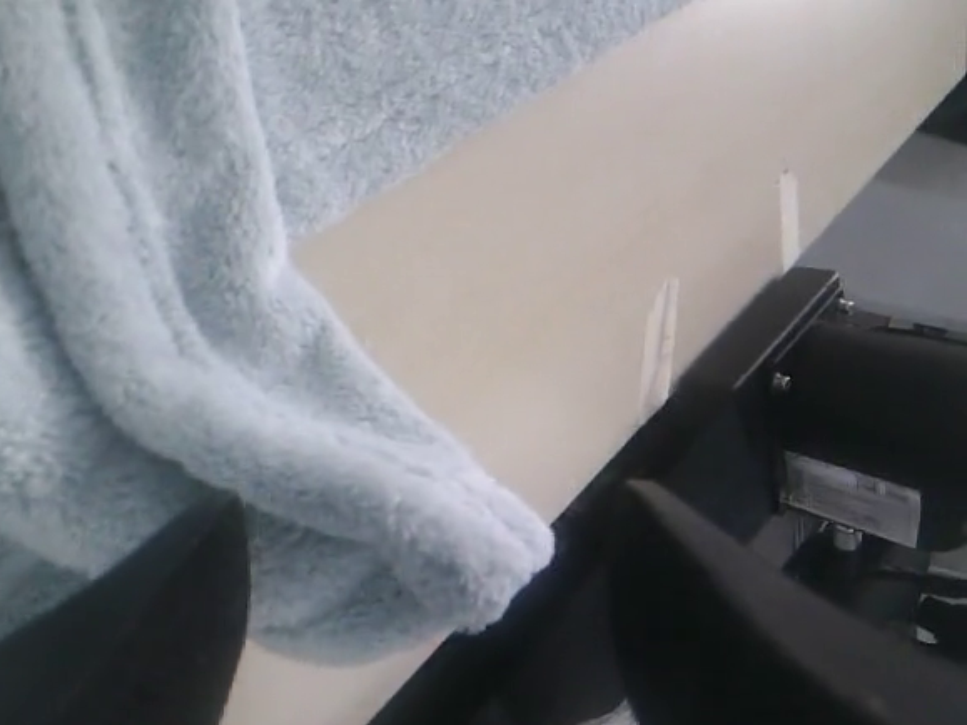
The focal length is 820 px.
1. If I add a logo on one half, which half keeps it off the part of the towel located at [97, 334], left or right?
Right.
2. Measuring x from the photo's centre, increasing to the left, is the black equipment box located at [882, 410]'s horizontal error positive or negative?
Negative.
